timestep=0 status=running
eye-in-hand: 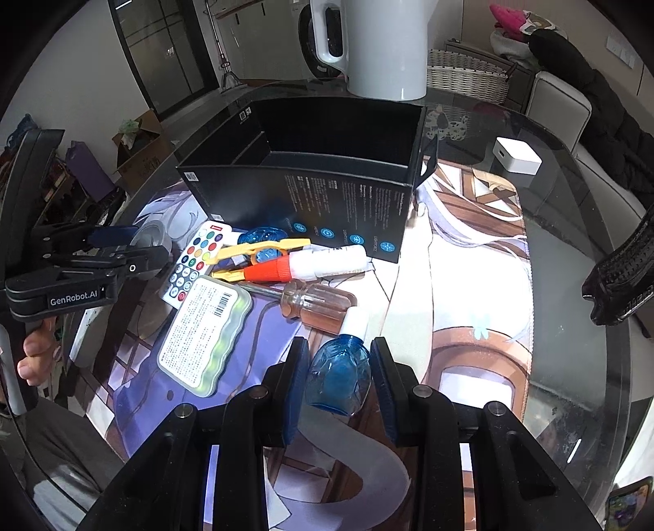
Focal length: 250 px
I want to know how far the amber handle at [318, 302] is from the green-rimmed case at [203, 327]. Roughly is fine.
80 millimetres.
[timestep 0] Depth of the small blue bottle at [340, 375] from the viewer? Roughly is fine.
102 millimetres.
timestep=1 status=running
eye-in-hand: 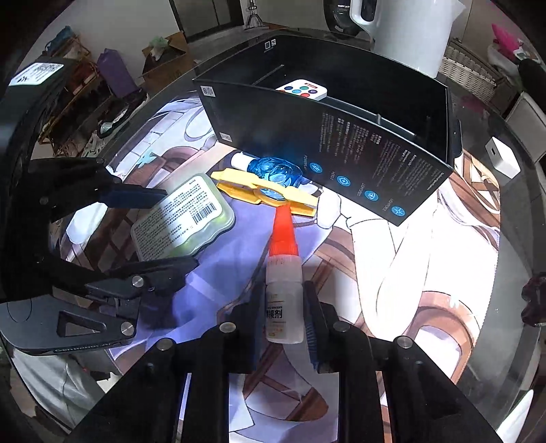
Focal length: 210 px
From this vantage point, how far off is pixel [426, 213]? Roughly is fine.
142 millimetres.
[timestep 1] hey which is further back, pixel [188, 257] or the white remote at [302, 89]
The white remote at [302, 89].
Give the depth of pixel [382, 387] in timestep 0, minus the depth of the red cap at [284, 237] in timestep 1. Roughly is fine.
-41 millimetres.
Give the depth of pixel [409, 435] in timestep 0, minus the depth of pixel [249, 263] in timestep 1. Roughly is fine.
-77 millimetres.
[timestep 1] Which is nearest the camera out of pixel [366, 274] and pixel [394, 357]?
Pixel [394, 357].
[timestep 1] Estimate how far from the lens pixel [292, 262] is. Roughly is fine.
117 millimetres.
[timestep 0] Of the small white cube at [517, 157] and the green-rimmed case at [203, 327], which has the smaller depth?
The green-rimmed case.
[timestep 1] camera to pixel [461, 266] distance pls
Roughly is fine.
125 millimetres.
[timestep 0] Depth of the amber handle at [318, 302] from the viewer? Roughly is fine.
148 millimetres.
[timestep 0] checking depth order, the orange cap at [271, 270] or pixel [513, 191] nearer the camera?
The orange cap at [271, 270].
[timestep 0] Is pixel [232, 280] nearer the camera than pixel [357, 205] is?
No.
